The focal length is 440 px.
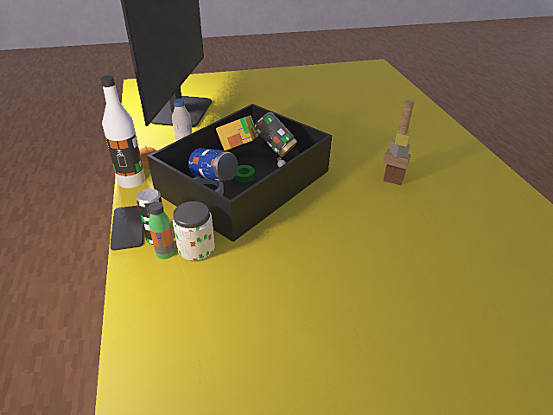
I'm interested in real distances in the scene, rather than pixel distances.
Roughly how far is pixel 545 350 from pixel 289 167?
2.187 feet

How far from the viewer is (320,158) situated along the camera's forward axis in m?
1.215

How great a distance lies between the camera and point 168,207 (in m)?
1.149

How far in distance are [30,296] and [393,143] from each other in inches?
61.50

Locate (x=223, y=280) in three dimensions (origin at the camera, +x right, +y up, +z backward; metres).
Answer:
(-0.116, -0.159, -0.954)

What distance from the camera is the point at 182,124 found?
1.286 m

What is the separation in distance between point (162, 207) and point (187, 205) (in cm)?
6.5

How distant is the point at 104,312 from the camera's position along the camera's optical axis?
0.884m

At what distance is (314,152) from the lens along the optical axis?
117.4 centimetres

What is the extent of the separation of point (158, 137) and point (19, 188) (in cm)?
139.3

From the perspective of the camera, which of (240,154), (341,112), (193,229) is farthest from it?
(341,112)

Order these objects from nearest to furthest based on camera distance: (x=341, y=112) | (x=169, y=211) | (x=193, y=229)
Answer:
1. (x=193, y=229)
2. (x=169, y=211)
3. (x=341, y=112)

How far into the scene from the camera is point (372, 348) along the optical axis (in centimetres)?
82.6

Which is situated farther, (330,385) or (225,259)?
(225,259)

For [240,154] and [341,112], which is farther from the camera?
[341,112]

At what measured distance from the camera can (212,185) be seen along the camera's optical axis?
4.006ft

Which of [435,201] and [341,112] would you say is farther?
[341,112]

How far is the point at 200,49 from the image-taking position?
1683mm

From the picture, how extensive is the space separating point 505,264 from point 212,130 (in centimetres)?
83.2

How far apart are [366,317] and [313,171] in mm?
471

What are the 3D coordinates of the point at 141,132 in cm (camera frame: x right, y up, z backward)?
(-45.0, 24.8, -145.2)

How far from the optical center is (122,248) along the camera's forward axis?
102.1 centimetres

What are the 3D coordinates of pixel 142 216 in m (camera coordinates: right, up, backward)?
(-0.302, -0.020, -0.983)
